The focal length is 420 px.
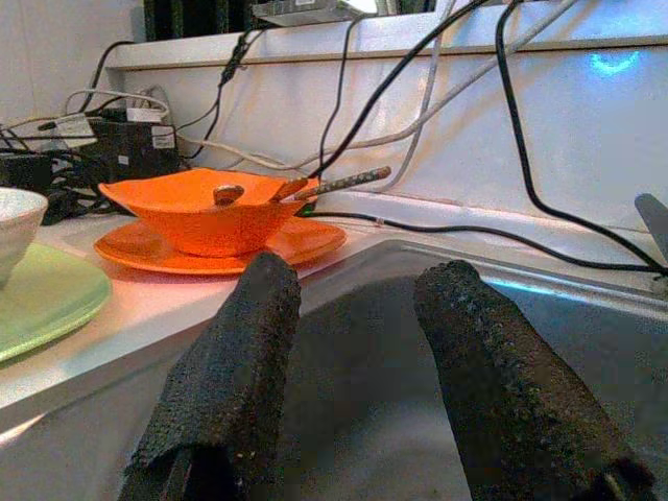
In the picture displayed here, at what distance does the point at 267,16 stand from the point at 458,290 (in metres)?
0.51

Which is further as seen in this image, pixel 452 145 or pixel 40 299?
pixel 452 145

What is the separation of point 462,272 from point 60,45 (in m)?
0.88

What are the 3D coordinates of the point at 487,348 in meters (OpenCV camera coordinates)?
(0.027, 0.018, 0.072)

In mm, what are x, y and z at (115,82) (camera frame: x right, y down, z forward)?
(-421, -312, 803)

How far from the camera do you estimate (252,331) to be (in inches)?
2.78

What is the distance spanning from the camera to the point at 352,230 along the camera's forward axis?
0.49 m

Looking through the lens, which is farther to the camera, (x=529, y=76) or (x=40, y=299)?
(x=529, y=76)

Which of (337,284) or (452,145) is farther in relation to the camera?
(452,145)

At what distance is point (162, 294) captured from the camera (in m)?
0.31

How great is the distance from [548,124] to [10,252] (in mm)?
450

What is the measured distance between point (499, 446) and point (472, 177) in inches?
17.00

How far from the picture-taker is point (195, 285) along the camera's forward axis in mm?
330

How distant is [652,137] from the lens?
14.68 inches

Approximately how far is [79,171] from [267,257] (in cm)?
65.0

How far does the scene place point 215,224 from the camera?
333 millimetres

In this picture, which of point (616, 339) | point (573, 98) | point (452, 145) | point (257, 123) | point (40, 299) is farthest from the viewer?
point (257, 123)

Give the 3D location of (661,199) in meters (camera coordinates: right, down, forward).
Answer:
(0.300, -0.041, 0.381)

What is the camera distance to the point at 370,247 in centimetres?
43.4

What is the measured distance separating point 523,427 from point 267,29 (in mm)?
594

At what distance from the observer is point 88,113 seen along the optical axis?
672 millimetres

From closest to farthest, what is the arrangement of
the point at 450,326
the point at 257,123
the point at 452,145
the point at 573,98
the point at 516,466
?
the point at 516,466 < the point at 450,326 < the point at 573,98 < the point at 452,145 < the point at 257,123

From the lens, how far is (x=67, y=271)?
313mm
